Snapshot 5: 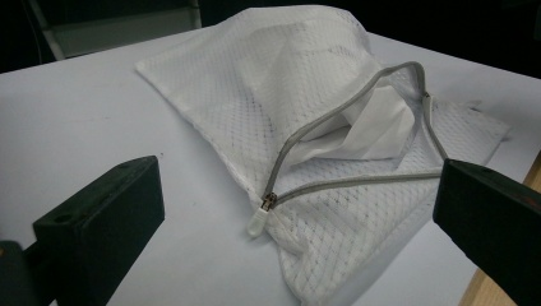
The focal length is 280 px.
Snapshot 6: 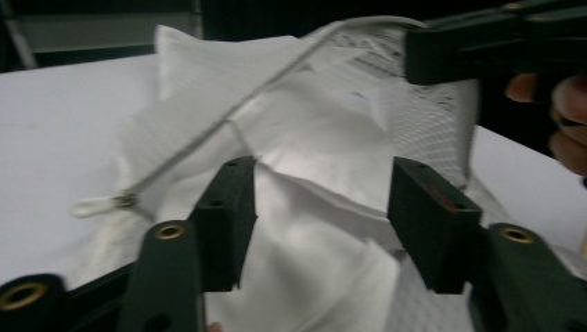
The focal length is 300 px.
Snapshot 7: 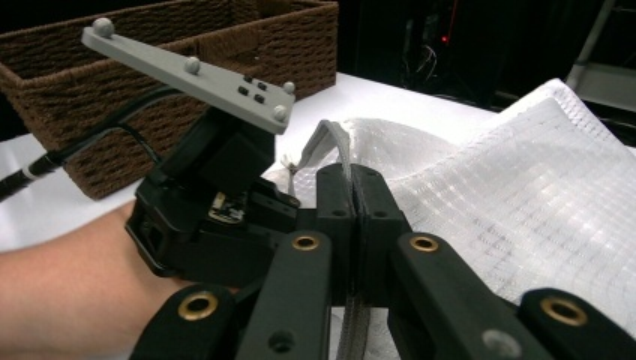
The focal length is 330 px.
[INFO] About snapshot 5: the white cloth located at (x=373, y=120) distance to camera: 22.7 cm
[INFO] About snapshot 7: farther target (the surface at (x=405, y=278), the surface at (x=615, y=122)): the surface at (x=615, y=122)
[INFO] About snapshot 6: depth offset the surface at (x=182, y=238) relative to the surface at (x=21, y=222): -12.9 cm
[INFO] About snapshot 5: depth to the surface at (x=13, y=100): 30.1 cm
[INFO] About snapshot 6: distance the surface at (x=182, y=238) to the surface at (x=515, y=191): 33.0 cm
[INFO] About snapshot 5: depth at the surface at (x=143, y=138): 25.9 cm
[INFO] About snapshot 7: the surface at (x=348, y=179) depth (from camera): 11.0 cm
